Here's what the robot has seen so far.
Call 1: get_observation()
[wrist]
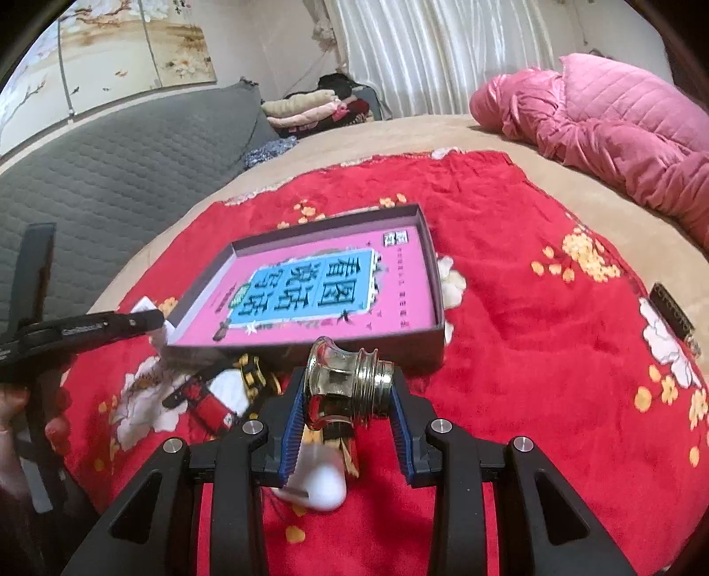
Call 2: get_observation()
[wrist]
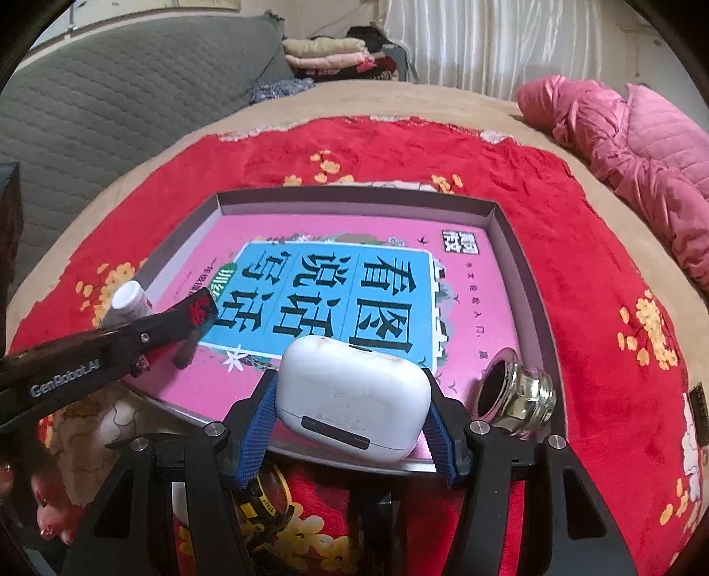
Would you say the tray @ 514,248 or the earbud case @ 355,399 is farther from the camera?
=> tray
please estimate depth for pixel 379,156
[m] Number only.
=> 0.340
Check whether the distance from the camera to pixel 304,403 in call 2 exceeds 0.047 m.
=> yes
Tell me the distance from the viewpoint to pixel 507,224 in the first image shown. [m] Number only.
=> 0.309
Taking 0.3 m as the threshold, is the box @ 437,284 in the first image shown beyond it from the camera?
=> no
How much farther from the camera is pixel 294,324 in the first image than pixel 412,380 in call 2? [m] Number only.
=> 0.174
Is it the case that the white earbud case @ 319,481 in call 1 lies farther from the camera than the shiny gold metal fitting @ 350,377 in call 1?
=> yes
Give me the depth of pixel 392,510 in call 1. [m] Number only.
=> 0.125
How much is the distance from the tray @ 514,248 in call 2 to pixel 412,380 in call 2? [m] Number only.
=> 0.160
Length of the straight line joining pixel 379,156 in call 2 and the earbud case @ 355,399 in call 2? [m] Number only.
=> 0.347
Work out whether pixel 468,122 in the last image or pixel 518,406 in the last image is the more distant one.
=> pixel 468,122 in the last image
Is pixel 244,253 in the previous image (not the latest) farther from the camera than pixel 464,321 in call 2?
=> yes
